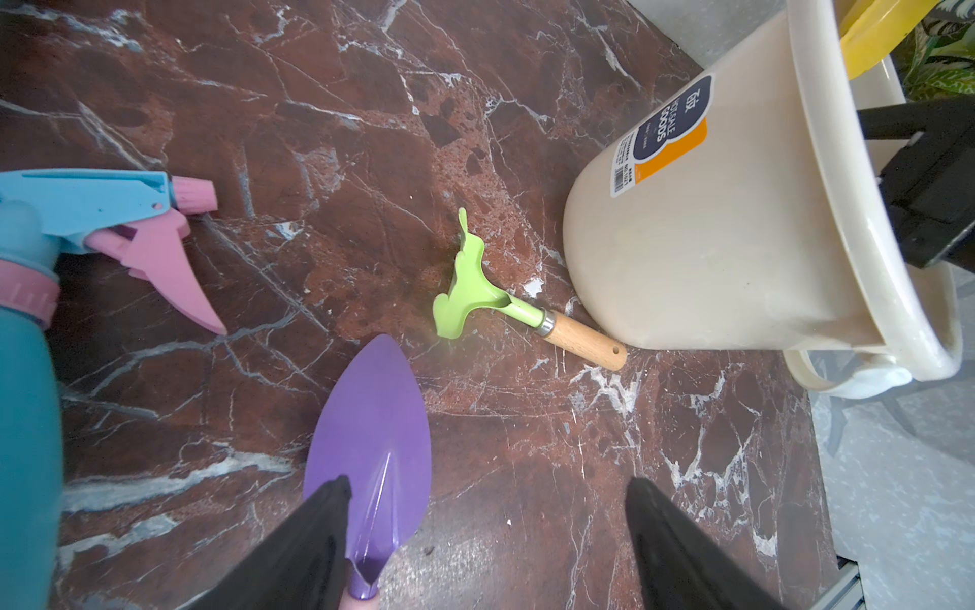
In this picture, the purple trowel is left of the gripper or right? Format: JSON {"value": "left"}
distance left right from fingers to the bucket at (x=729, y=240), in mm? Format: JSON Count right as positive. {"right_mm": 126}
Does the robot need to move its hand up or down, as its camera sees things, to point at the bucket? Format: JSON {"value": "up"}
